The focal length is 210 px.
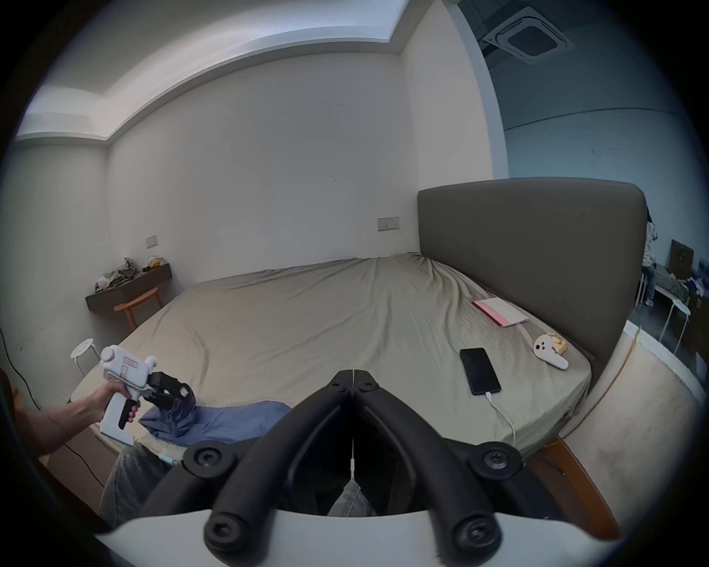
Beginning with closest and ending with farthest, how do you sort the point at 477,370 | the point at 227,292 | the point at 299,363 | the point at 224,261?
the point at 477,370, the point at 299,363, the point at 227,292, the point at 224,261

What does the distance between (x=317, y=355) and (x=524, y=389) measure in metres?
0.570

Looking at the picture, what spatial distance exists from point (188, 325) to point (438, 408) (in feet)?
3.583

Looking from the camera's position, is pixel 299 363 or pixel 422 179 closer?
pixel 299 363

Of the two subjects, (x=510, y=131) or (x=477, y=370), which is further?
(x=510, y=131)

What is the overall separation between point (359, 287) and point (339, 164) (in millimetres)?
960

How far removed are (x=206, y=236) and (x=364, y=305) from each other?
4.795ft

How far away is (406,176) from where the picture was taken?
145.9cm

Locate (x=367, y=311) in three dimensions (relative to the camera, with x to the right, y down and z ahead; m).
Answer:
(0.052, 0.109, 0.816)

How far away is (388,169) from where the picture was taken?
56.31 inches

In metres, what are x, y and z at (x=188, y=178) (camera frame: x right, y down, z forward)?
(-1.389, -0.885, 1.248)

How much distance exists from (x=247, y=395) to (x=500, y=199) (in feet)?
3.575

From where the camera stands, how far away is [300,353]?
61.0 centimetres

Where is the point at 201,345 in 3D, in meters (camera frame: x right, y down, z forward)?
(-0.601, 0.241, 0.661)

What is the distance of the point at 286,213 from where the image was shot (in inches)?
57.58

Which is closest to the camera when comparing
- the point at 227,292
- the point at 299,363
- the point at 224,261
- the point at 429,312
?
the point at 299,363

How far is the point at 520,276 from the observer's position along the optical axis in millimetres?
636

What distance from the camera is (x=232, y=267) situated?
154.0 cm

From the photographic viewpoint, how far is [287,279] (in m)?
1.320

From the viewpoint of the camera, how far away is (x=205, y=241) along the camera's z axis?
1.442 m

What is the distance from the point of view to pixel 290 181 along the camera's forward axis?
139.1 centimetres

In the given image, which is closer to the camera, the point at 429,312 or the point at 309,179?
the point at 429,312

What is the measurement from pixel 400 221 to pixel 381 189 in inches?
11.59
